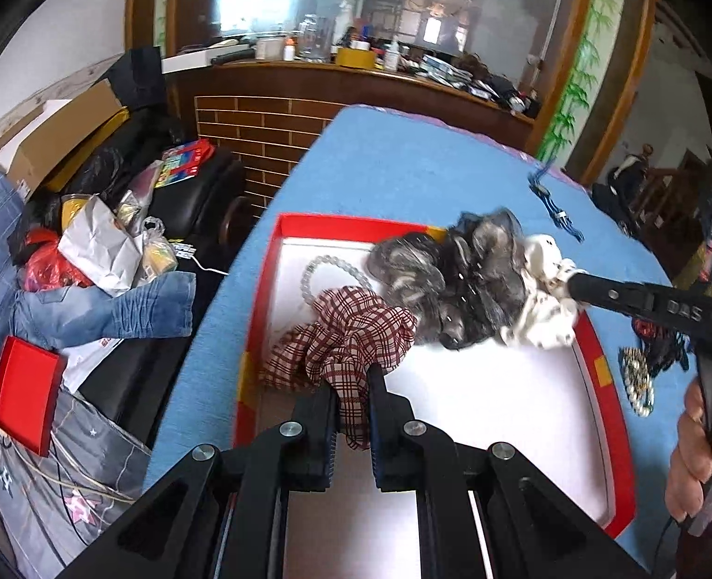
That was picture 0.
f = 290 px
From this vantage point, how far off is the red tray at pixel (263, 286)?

164 millimeters

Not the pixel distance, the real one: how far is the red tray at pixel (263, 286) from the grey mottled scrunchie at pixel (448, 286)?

112 millimeters

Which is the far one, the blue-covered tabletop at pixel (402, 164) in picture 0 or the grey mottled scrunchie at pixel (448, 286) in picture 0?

The blue-covered tabletop

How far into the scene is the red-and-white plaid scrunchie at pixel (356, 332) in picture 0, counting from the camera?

121 millimeters

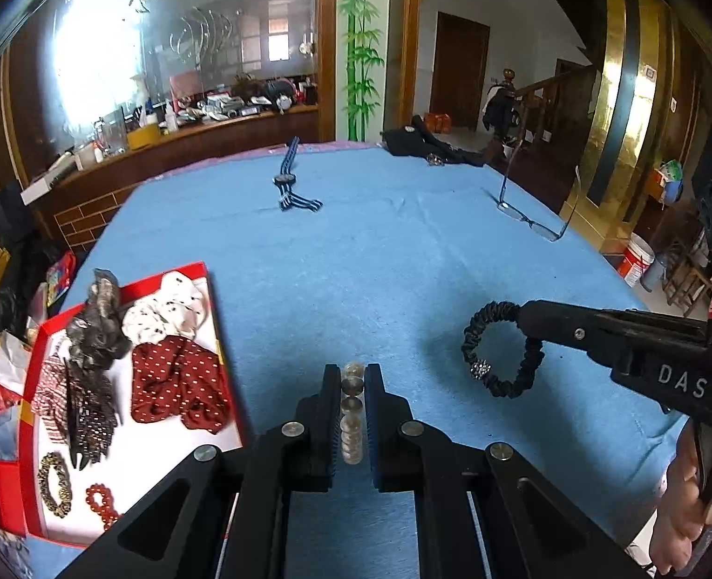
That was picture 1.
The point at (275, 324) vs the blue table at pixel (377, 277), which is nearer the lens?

The point at (275, 324)

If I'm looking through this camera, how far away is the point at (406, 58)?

654 millimeters

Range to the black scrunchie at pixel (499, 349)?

250 millimeters

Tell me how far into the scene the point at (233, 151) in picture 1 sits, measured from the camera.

716 millimeters

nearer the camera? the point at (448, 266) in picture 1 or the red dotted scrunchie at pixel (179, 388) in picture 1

The red dotted scrunchie at pixel (179, 388) in picture 1

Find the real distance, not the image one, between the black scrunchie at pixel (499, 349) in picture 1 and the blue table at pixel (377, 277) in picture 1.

152 millimeters

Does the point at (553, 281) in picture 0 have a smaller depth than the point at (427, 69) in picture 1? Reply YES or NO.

YES

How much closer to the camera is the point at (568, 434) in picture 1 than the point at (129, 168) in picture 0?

377 millimeters

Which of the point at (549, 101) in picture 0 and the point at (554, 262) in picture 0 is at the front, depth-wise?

The point at (554, 262) in picture 0

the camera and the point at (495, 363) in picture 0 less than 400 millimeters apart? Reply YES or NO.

YES

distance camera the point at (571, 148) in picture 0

737 millimeters

